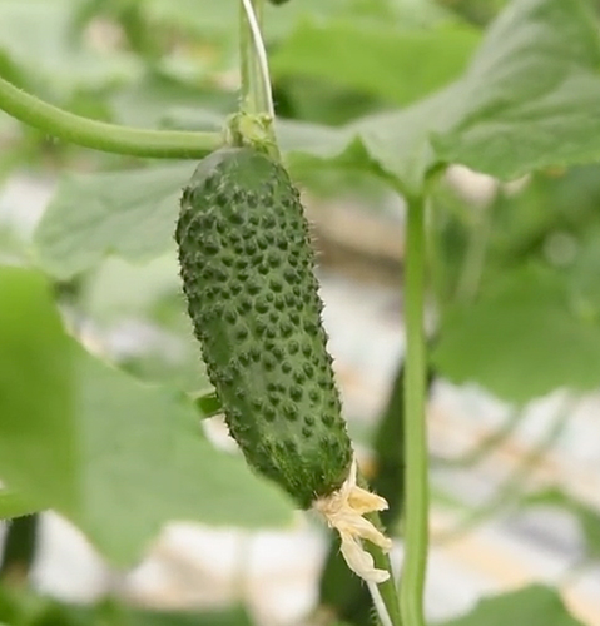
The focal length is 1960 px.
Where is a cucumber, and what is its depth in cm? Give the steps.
Pixel: (263, 321)
Endpoints: (218, 150), (308, 506)
Size in pixels = sqrt((308 - 218)^2 + (506 - 150)^2) = 367 px
Real size ≈ 9.7 cm
Depth = focal length * real size / size in pixels = 1960 * 9.7 / 367 = 51.8 cm
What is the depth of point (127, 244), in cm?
67.5
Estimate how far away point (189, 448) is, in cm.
43.2
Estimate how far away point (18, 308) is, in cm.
42.5
